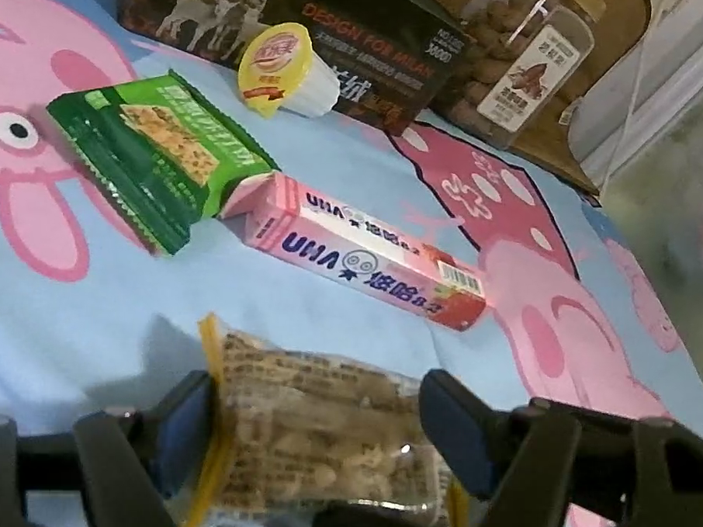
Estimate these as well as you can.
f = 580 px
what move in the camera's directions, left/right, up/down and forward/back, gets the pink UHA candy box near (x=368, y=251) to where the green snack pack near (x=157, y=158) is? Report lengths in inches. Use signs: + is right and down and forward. -2.8, -1.2, -1.6
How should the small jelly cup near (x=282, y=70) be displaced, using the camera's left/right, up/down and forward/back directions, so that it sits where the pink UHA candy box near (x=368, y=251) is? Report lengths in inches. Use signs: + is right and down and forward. +1.5, +3.5, -2.1
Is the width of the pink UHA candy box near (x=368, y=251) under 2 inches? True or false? True
